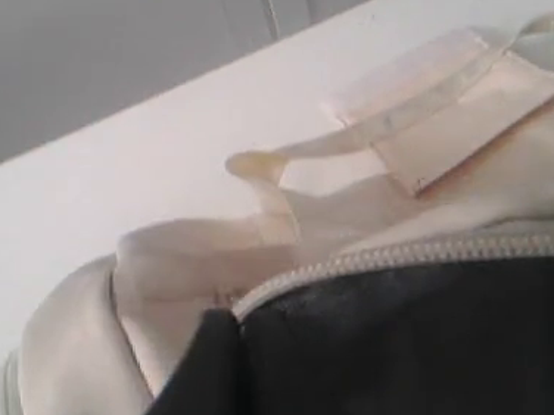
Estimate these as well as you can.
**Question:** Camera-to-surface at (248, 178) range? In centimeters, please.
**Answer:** About 44.8 cm.

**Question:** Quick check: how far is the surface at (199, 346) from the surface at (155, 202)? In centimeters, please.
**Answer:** About 37.3 cm.

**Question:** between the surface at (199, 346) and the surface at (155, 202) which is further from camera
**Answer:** The surface at (155, 202).

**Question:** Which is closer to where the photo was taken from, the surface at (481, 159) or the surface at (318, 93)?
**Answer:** The surface at (481, 159).

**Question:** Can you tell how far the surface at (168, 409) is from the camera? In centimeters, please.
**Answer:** About 8.6 cm.

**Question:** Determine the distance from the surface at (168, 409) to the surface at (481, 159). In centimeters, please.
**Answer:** About 34.3 cm.

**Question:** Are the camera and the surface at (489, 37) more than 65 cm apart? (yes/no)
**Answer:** No.

